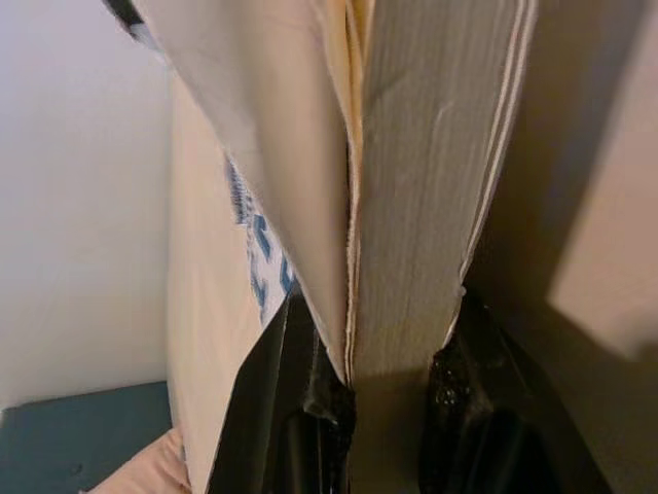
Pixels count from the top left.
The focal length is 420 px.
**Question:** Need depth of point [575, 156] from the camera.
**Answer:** 74 mm

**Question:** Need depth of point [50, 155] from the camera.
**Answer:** 826 mm

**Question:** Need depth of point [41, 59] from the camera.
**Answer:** 773 mm

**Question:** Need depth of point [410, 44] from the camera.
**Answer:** 54 mm

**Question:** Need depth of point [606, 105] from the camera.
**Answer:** 69 mm

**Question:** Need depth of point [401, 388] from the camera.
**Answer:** 70 mm

